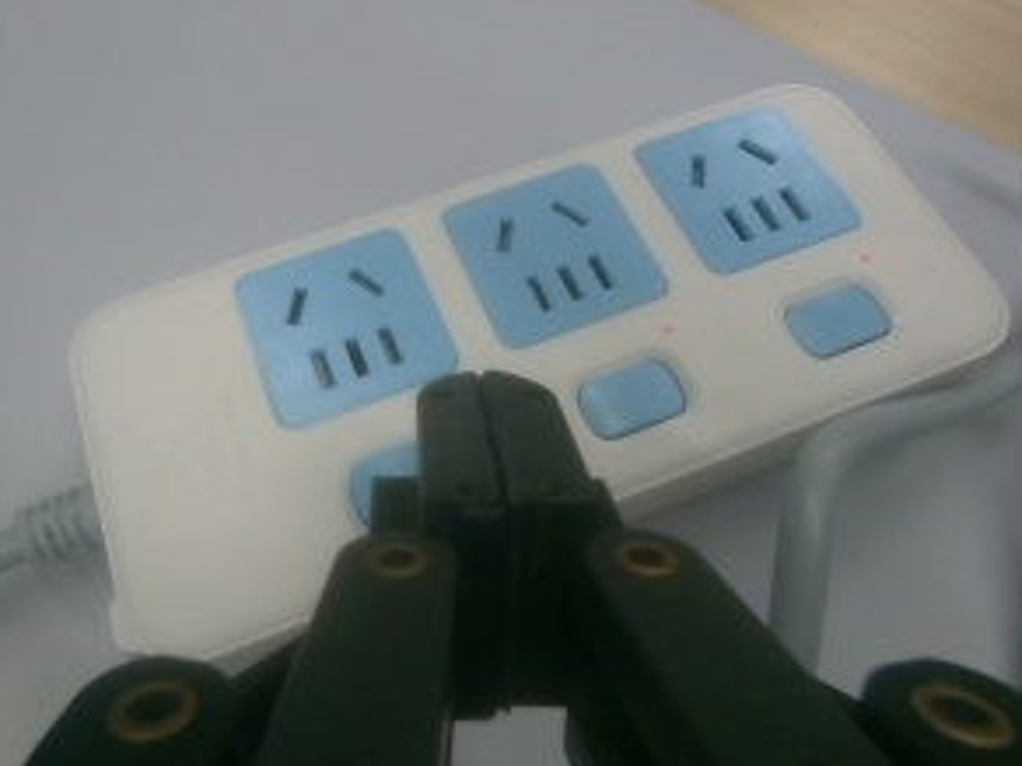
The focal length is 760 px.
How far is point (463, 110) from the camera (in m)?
0.202
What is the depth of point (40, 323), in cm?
17.9
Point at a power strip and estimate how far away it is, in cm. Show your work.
Pixel: (708, 271)
Edges: (98, 501), (939, 223)
Size in pixels = sqrt((939 - 98)**2 + (501 - 223)**2) = 886 px
Actual size ~ 16.3 cm
Depth = focal length * actual size / size in pixels = 760 * 16.3 / 886 = 14.0 cm
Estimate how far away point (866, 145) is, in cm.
15.4
